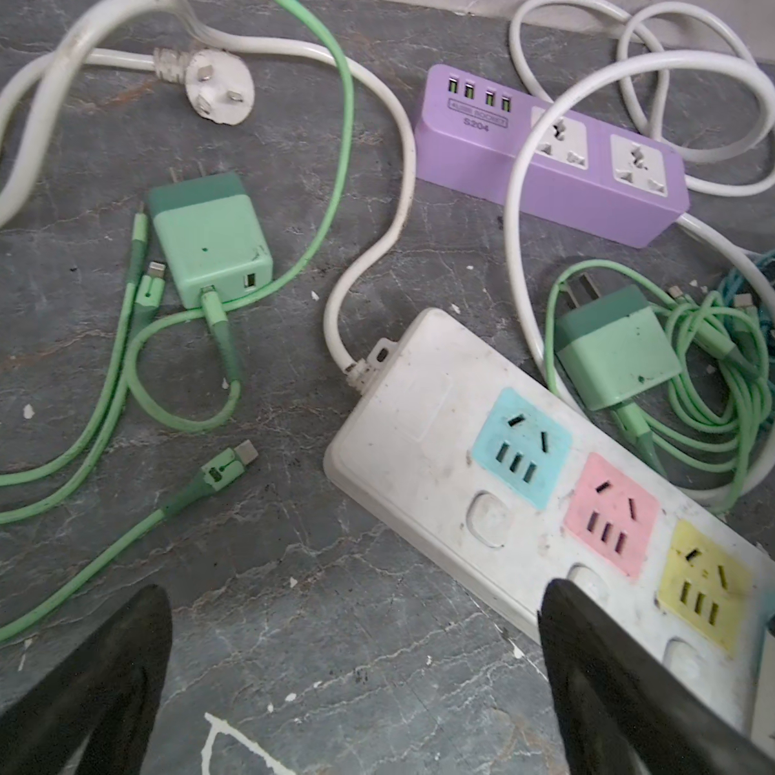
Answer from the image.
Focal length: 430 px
If you tore the picture into two strips with a vertical tear separating the white plug at (218, 76) from the power strip at (459, 453), which strip would the white plug at (218, 76) be on, the right or left strip?
A: right
B: left
B
Is the x-value of the white plug at (218, 76) larger than that of the power strip at (459, 453) in the image?
A: yes
B: no
B
